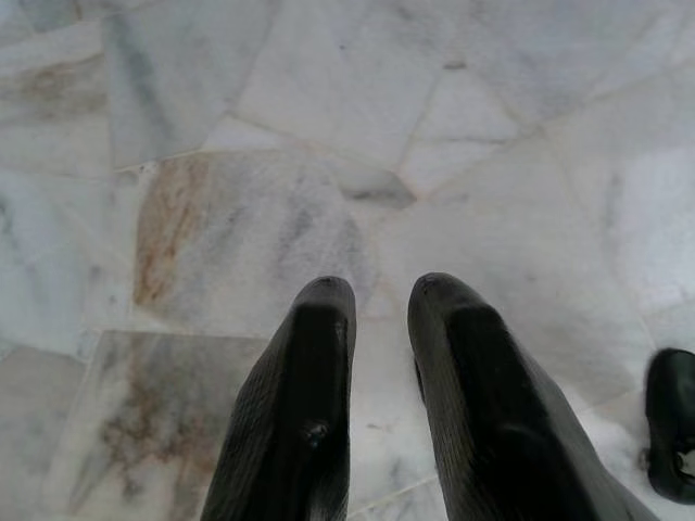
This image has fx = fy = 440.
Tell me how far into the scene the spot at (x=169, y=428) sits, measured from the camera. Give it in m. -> 0.746 m.
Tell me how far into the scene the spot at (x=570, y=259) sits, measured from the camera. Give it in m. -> 0.652 m.
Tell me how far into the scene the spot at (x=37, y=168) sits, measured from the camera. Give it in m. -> 0.877 m.
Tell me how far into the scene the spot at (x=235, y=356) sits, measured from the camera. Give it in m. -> 0.734 m.
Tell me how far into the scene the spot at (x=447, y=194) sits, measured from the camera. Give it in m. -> 0.693 m.
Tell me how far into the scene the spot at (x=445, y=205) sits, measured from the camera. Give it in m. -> 0.692 m.
